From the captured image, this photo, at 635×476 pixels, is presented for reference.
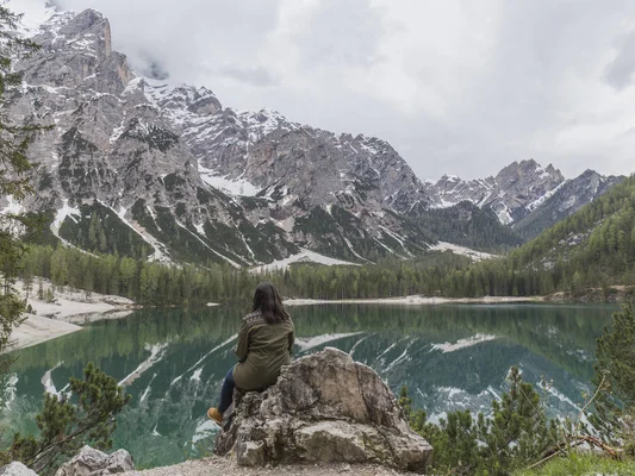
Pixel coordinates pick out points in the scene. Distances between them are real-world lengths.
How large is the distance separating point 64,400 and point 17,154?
26.1ft

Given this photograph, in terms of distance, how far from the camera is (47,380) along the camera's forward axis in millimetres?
36320

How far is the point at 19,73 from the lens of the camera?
39.5ft

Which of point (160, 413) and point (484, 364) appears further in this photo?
point (484, 364)

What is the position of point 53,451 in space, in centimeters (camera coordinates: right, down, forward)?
(-816, 661, 1289)

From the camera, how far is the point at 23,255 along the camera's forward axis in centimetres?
1146

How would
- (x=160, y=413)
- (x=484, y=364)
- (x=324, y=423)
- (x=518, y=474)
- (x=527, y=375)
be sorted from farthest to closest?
(x=484, y=364), (x=527, y=375), (x=160, y=413), (x=324, y=423), (x=518, y=474)

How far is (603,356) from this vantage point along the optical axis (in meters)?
15.0

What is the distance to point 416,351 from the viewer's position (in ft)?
169

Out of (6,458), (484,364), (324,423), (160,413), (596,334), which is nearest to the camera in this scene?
(324,423)

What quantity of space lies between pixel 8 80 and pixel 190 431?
779 inches

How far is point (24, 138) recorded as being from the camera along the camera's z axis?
11.4m

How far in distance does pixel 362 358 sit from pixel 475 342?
19.8 meters

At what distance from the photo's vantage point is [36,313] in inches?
2905

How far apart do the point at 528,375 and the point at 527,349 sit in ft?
46.1

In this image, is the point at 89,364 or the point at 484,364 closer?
the point at 89,364

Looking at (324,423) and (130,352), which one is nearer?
(324,423)

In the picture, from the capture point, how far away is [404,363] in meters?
44.6

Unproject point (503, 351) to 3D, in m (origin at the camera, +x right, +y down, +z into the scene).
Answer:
(22.47, 13.72, 48.72)

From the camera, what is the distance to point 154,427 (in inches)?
969

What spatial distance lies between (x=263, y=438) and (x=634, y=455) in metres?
6.11

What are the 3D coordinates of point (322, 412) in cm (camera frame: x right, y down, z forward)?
(10, 326, 765)

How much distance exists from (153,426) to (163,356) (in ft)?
83.6
